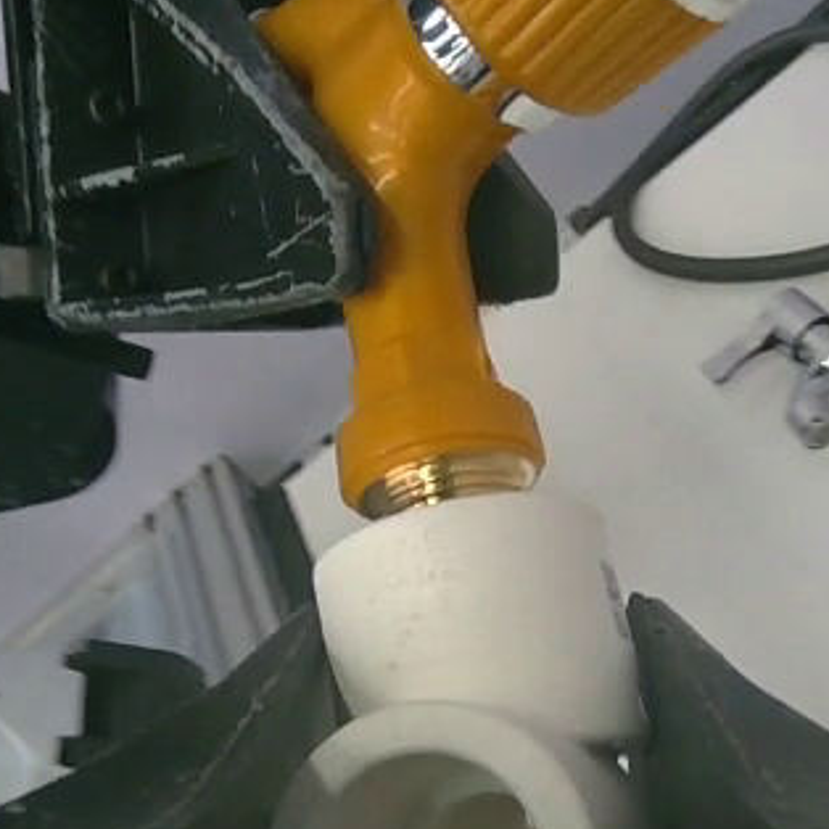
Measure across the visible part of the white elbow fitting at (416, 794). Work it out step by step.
True span ≈ 3.6 cm
Edges: (289, 794), (634, 794)
Apparent span = 634 - 289 = 345 px
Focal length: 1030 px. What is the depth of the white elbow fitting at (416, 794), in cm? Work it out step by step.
Distance = focal length * true span / apparent span = 1030 * 3.6 / 345 = 10.7 cm
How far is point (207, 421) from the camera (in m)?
0.746
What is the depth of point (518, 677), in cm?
11.5
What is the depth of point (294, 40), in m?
0.147
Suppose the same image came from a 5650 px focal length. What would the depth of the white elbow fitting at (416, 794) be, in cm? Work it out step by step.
Distance = focal length * true span / apparent span = 5650 * 3.6 / 345 = 59.0 cm
